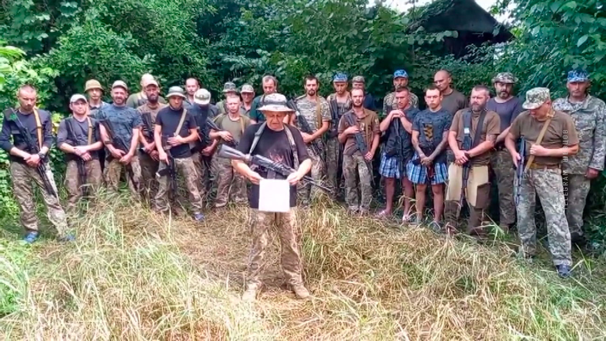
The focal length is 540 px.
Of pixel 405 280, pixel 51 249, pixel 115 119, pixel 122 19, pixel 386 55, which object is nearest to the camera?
pixel 405 280

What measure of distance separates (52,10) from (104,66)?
1.35m

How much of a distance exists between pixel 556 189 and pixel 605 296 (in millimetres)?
1090

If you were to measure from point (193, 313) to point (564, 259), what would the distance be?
349 cm

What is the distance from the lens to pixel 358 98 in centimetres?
688

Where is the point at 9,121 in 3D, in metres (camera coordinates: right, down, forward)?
(-3.21, -0.54, 5.92)

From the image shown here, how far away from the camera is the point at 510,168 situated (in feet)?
20.1

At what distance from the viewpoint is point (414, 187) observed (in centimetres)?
688

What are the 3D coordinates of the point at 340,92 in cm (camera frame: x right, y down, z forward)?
(50, -107, 739)

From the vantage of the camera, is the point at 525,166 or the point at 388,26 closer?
the point at 525,166

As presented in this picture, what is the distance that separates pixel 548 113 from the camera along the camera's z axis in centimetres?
510

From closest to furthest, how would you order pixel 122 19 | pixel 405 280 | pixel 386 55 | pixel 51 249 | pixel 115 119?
pixel 405 280 < pixel 51 249 < pixel 115 119 < pixel 386 55 < pixel 122 19

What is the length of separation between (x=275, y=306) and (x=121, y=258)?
129 cm

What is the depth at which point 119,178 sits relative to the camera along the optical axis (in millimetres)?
6797

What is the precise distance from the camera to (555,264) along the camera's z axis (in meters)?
5.14

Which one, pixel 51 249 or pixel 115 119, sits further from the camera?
pixel 115 119

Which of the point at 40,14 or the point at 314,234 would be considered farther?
the point at 40,14

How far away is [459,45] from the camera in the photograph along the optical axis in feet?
37.4

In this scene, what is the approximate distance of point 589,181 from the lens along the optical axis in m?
5.57

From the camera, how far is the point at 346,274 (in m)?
4.92

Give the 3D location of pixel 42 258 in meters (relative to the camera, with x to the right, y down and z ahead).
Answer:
(-2.51, 0.84, 5.22)

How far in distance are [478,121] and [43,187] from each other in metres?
4.90

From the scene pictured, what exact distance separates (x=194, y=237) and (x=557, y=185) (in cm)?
393
